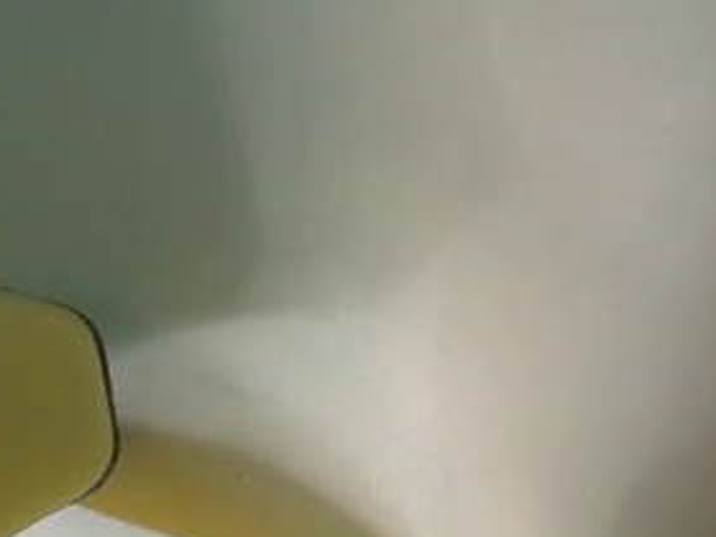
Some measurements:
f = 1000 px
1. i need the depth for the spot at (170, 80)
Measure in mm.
113 millimetres
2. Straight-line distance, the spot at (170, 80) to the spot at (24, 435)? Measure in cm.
4.4 centimetres
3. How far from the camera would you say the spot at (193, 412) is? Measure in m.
0.118 metres
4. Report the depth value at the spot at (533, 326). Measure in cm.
7.9 centimetres
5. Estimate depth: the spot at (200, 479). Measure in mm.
120 millimetres
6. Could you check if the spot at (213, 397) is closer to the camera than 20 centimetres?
yes
